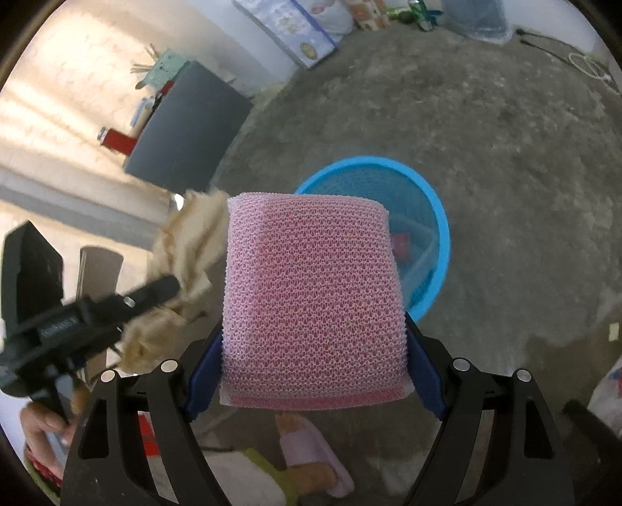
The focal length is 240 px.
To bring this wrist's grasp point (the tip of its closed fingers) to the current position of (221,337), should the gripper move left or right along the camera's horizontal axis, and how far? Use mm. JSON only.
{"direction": "left", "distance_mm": 40}

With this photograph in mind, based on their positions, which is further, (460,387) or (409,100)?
(409,100)

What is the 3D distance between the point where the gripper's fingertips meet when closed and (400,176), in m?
0.249

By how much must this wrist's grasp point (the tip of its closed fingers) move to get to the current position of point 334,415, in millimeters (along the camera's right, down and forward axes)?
(45, 347, 357)

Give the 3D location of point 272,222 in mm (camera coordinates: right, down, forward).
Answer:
(-19, -15, 104)

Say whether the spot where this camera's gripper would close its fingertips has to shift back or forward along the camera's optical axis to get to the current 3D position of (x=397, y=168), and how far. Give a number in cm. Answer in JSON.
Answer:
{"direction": "forward", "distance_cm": 16.4}

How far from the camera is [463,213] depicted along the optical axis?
421mm

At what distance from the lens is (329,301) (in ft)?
0.300

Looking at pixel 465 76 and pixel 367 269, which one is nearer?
pixel 367 269

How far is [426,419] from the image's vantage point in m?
0.377

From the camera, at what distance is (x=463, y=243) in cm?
41.0

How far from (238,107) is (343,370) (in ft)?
3.831

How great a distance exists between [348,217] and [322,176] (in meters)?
0.286

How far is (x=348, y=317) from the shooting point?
0.089 metres

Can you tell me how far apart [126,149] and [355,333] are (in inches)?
42.55

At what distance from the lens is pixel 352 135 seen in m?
0.621

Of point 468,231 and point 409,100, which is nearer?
point 468,231

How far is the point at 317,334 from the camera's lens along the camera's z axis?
0.087m

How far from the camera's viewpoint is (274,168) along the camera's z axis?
30.17 inches

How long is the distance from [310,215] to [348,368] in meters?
0.066

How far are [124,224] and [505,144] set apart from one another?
1453 millimetres

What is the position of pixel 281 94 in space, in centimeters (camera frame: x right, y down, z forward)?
(-15.0, -71.9, 88.4)

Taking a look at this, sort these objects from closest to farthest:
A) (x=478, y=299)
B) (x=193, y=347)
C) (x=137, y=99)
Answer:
(x=193, y=347) < (x=478, y=299) < (x=137, y=99)

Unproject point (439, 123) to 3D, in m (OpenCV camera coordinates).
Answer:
(0.314, -0.337, 0.481)

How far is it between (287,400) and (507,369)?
473 mm

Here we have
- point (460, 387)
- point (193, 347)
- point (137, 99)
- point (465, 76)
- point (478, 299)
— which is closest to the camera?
point (460, 387)

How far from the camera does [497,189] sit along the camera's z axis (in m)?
0.383
